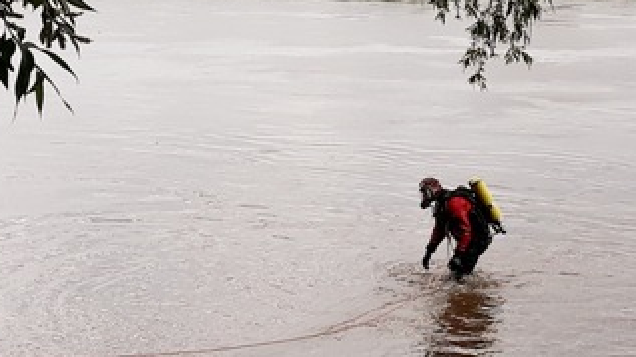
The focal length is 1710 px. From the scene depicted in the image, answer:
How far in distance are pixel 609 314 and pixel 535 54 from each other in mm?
23491

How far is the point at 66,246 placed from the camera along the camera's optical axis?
20.9 m

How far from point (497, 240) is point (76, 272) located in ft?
18.2

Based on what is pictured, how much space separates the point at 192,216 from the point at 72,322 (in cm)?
564

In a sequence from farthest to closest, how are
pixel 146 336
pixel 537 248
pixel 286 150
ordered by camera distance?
pixel 286 150
pixel 537 248
pixel 146 336

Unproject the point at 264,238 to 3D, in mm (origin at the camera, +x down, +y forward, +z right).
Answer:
(757, 21574, -680)

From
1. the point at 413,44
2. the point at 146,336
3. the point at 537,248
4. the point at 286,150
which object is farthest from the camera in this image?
the point at 413,44

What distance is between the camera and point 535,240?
21770mm

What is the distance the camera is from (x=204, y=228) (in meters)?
22.2

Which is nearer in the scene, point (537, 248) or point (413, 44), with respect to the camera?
point (537, 248)

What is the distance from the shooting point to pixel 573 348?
16.8 meters

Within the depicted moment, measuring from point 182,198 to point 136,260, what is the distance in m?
3.72

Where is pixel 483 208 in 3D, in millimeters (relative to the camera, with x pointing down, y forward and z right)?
(330, 18796, 1827)

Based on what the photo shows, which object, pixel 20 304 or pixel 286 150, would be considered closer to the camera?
pixel 20 304

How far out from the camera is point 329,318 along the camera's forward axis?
58.2 feet

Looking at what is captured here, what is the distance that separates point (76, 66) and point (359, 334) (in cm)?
2170

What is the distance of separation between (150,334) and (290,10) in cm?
3148

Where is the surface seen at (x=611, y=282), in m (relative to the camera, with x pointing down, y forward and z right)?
(1.20, 19.59, 3.38)

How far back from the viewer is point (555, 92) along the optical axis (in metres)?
34.8

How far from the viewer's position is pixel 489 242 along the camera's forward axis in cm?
1920

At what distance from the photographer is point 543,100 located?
33765mm

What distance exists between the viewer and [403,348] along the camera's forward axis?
16.7 metres
